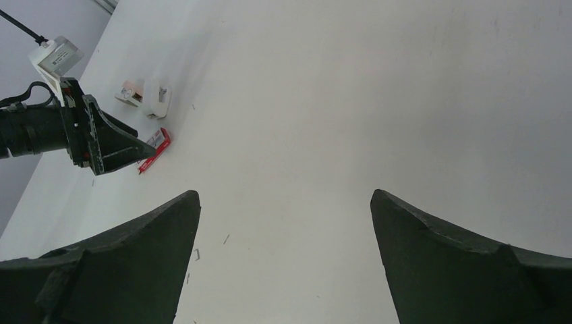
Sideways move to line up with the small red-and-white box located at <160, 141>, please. 7.9 in left, approximately.
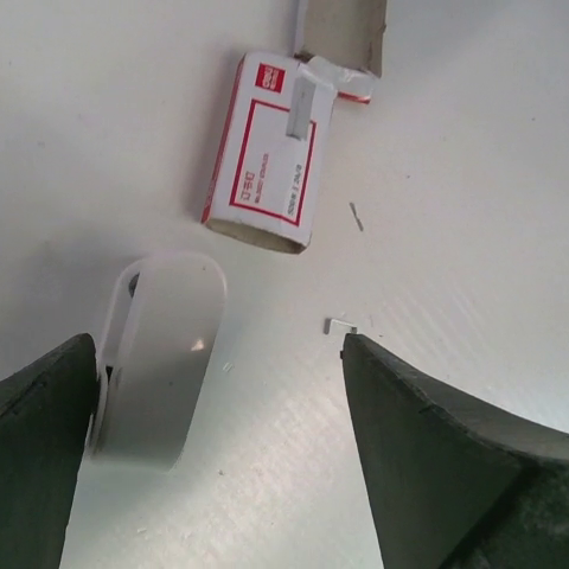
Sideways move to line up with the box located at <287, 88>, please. 1.0 in right, approximately.
